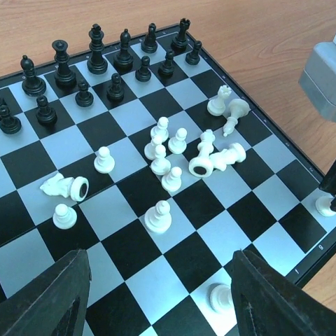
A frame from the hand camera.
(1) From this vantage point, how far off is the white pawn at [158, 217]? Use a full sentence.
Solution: The white pawn at [158, 217] is at a depth of 7.3 in.
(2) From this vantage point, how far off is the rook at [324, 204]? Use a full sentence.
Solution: The rook at [324, 204] is at a depth of 9.2 in.
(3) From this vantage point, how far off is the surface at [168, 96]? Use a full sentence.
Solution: The surface at [168, 96] is at a depth of 10.4 in.
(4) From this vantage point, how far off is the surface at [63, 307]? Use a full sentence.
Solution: The surface at [63, 307] is at a depth of 2.8 in.
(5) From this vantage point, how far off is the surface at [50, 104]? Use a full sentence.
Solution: The surface at [50, 104] is at a depth of 9.2 in.
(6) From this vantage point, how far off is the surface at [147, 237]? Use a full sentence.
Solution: The surface at [147, 237] is at a depth of 7.7 in.
